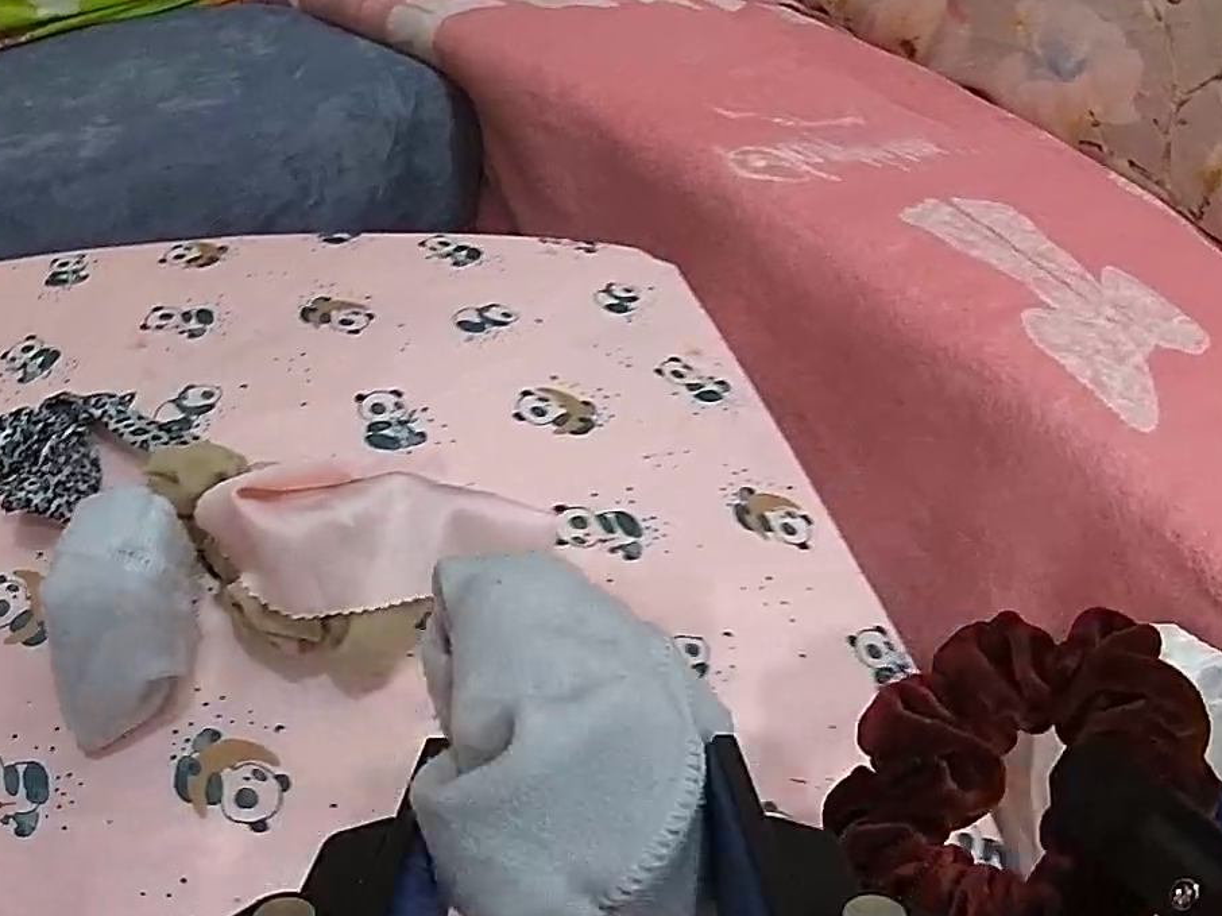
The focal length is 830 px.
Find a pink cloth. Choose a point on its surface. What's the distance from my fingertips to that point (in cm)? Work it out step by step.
Where the fingertips would meet: at (584, 765), depth ≈ 13.1 cm
Pink cloth: at (323, 538), depth ≈ 21.8 cm
Forward = object depth − fingertip depth = 21.8 − 13.1 = 8.7 cm
Right of the fingertips ≈ -7.1 cm
Down from the fingertips ≈ -3.8 cm
Straight-line distance = √(forward² + right² + down²) = √(8.7² + (-7.1)² + (-3.8)²) = 11.9 cm
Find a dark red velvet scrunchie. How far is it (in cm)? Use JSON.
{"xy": [938, 734], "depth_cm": 15.0}
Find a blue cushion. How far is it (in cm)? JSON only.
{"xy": [211, 119], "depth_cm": 53.7}
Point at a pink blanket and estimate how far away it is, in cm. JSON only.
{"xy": [1041, 405], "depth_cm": 39.3}
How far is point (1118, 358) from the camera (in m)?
0.435
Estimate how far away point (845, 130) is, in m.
0.589
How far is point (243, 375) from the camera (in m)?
0.324
